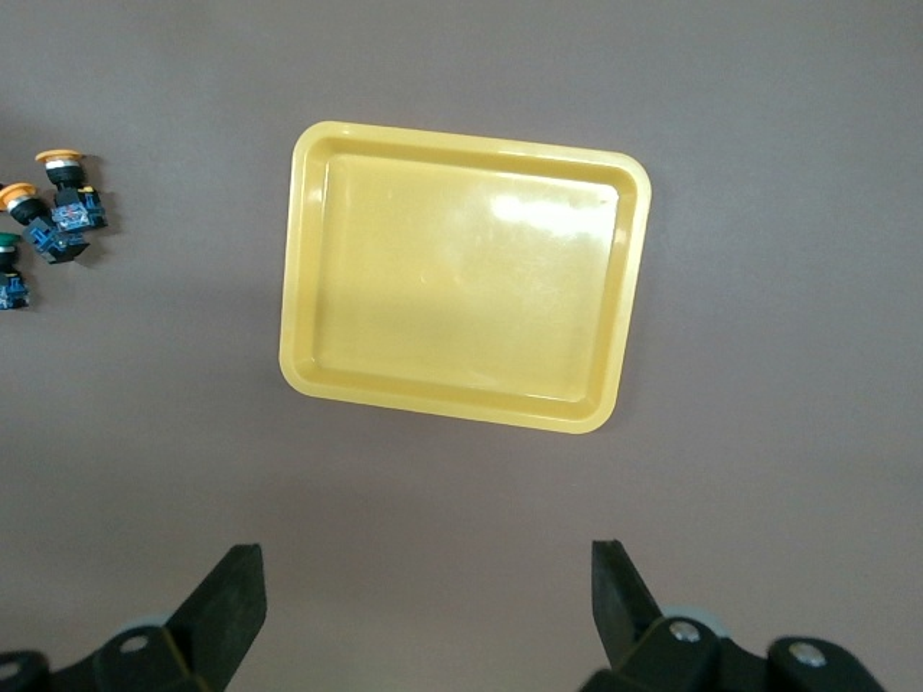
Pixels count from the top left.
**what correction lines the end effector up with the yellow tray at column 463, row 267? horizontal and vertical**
Right: 0.013 m, then up: 0.094 m

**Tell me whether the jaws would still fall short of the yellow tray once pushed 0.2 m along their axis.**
Yes

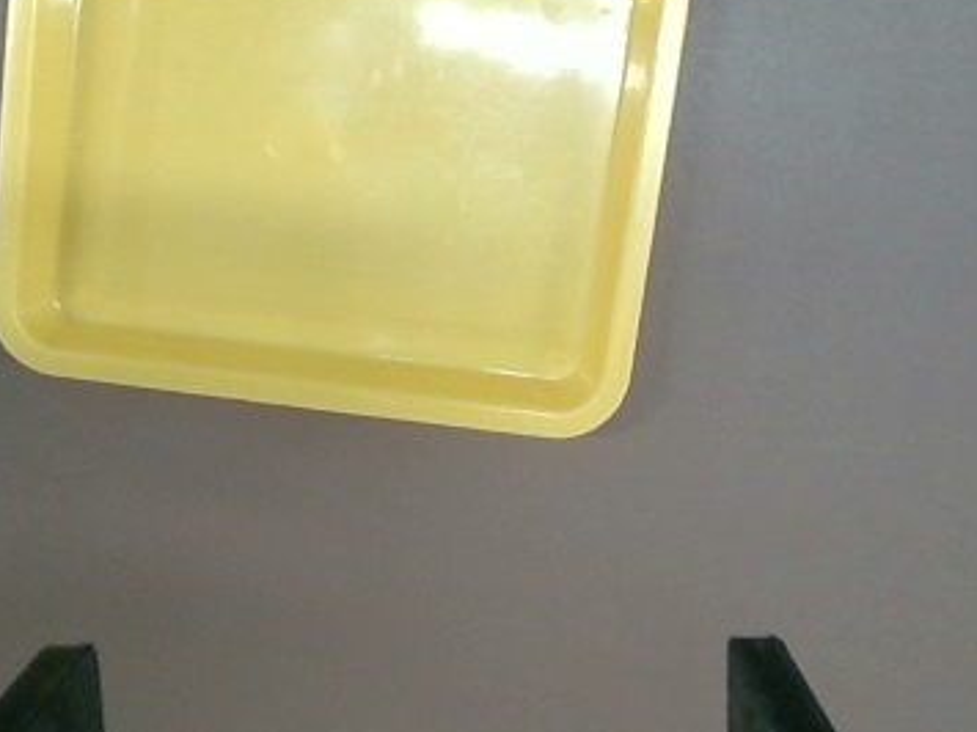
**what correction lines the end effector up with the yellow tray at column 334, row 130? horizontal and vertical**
Left: 0.064 m, then up: 0.087 m

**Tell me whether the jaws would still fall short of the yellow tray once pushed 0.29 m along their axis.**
Yes

